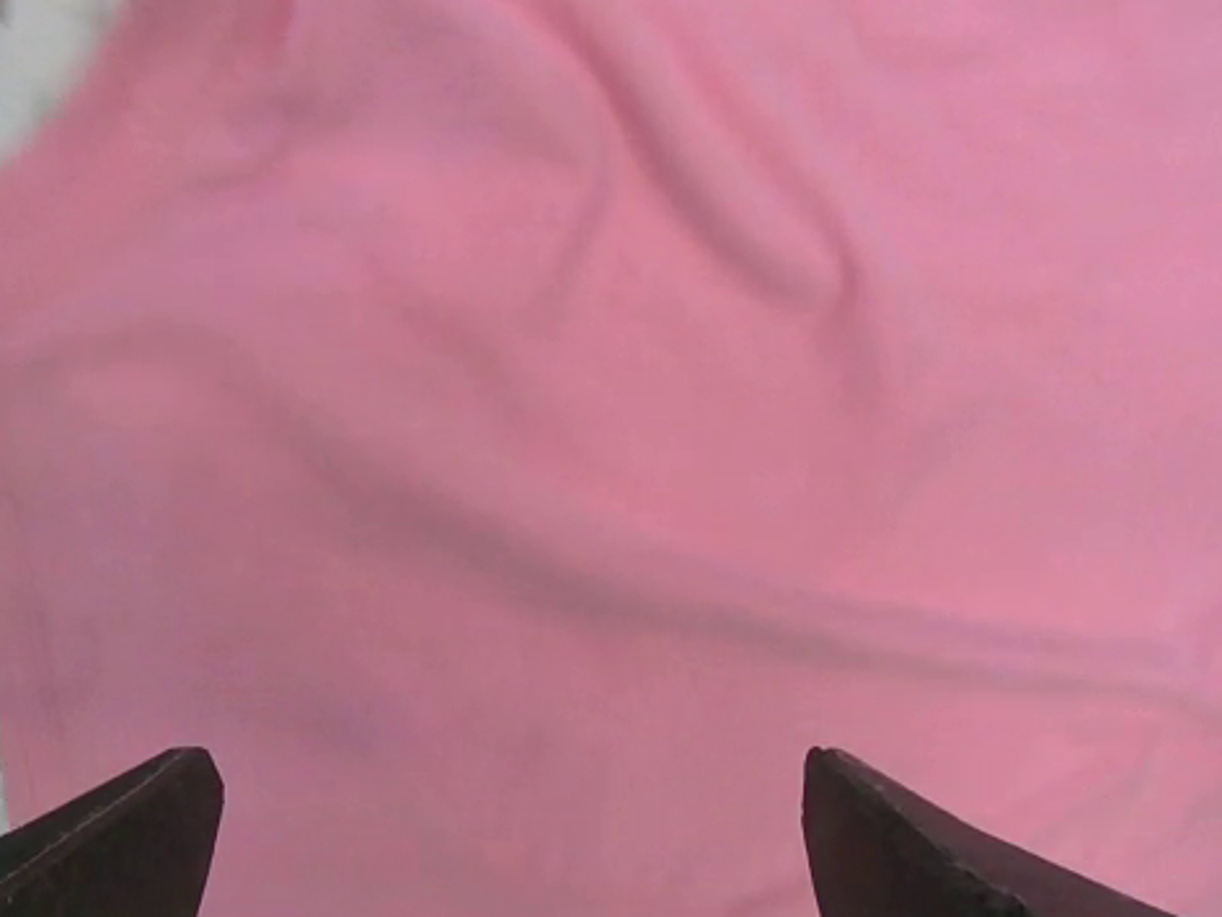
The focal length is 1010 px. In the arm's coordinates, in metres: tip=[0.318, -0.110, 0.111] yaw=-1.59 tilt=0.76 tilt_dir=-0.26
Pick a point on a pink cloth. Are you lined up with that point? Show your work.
Pink cloth: pixel (525, 406)
Where the gripper would land if lowered straight down: (431, 660)
Offset right in the picture ≈ 0.023 m
Offset up in the picture ≈ 0.060 m
Picture right, in the arm's axes = (cos(yaw), sin(yaw)) = (cos(-1.59), sin(-1.59)) = (-0.019, -1.000)
Picture up, in the arm's axes = (-sin(yaw), cos(yaw)) = (1.000, -0.019)
Move = offset right * picture right + offset up * picture up = 0.023 * (-0.019, -1.000) + 0.060 * (1.000, -0.019) = (0.060, -0.024) m
Goal = tip + move = (0.318, -0.110) + (0.060, -0.024) = (0.378, -0.134) m
Length of the move = sqrt(0.060^2 + (-0.024)^2) = 0.065 m
Lined up (within 0.02 m)? 0.065 >= 0.02, so no
